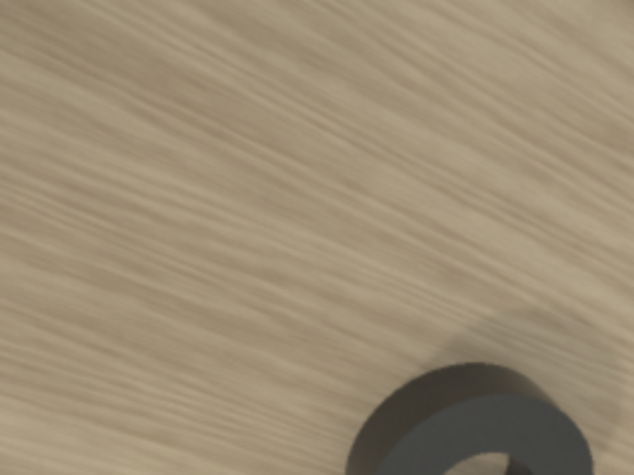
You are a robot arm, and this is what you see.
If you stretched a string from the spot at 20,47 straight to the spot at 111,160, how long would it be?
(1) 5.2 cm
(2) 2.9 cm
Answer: 2
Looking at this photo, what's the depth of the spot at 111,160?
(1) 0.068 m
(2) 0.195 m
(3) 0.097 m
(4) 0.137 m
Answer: 2
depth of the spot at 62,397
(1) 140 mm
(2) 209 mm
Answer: 2
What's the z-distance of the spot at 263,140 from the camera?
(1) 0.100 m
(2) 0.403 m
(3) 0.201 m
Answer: 3
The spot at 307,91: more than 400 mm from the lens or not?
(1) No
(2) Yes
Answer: 1
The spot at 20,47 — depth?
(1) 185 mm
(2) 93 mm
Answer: 1
